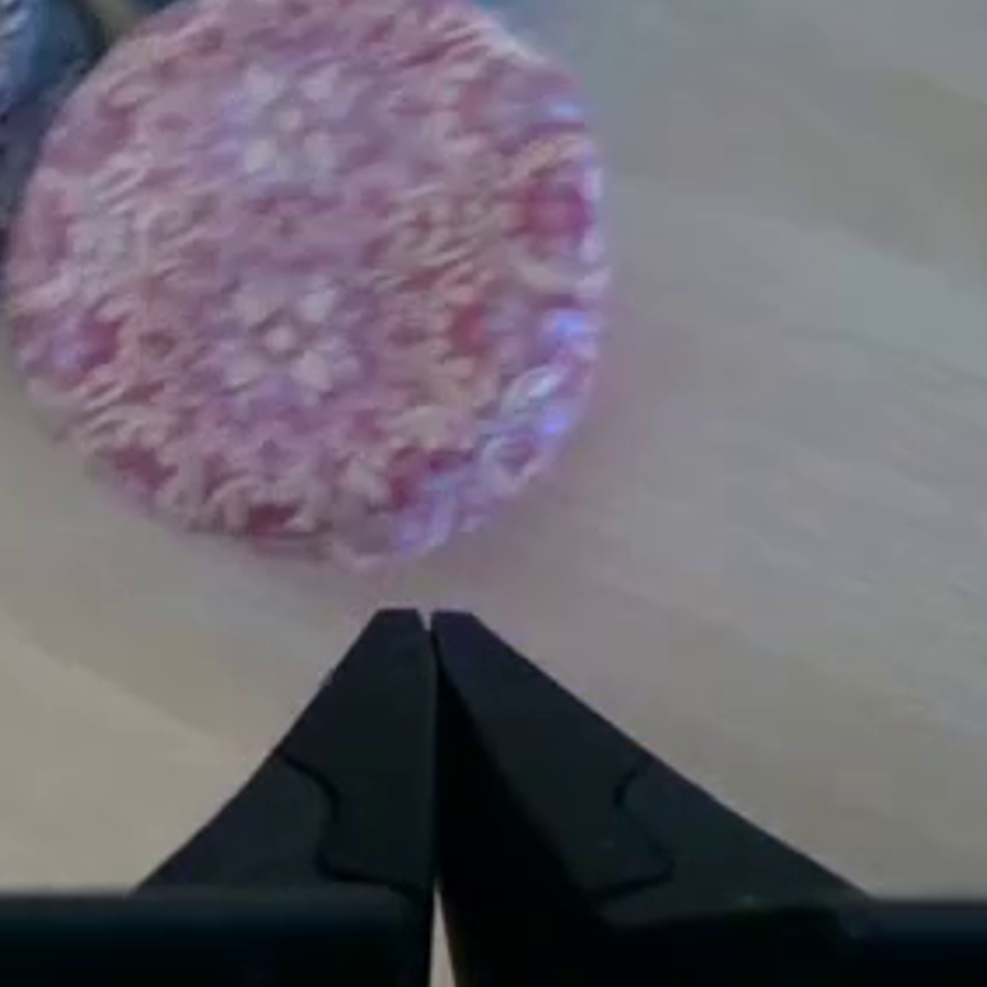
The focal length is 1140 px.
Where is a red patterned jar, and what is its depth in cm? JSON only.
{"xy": [306, 267], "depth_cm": 11.0}
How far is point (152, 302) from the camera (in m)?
0.113
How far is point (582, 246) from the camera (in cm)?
10.4
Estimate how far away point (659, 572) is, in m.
0.133
